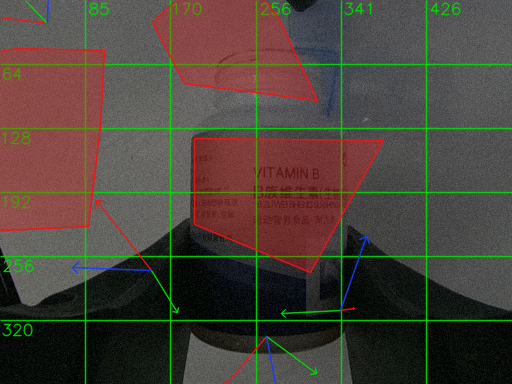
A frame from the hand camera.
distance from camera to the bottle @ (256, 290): 10.1 centimetres
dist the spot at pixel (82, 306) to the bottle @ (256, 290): 4.3 centimetres
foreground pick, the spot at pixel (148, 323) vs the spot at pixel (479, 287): the spot at pixel (148, 323)
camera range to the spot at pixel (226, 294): 10.4 centimetres
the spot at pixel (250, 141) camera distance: 10.4 centimetres
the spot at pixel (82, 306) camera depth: 7.4 centimetres
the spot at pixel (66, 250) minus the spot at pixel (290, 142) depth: 15.2 centimetres
